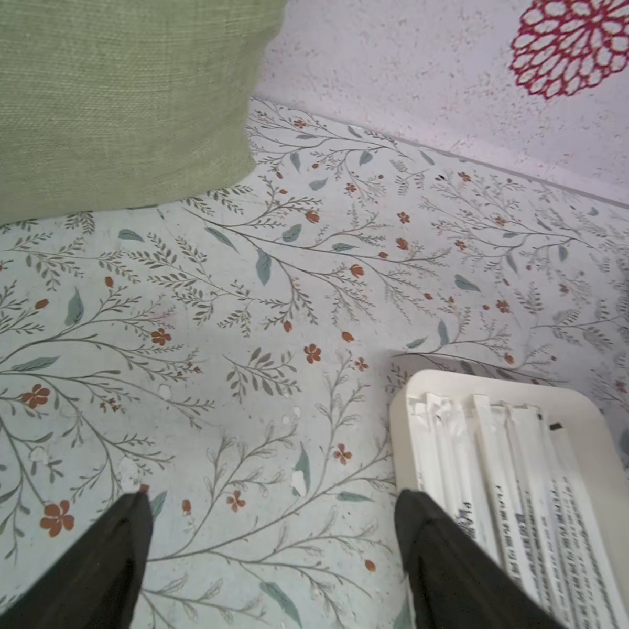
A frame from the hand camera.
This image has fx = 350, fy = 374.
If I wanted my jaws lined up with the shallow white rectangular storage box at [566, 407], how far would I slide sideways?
right 10 inches
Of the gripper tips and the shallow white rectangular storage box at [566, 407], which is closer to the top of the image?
the shallow white rectangular storage box at [566, 407]
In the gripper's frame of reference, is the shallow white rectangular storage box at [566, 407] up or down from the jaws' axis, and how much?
down 5 inches
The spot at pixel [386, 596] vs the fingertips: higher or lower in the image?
lower
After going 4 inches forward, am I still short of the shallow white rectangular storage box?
yes
